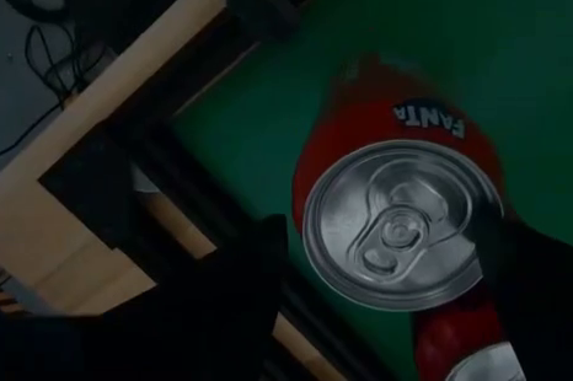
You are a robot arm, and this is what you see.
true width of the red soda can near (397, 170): 5.3 cm
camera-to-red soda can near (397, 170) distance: 10.5 cm
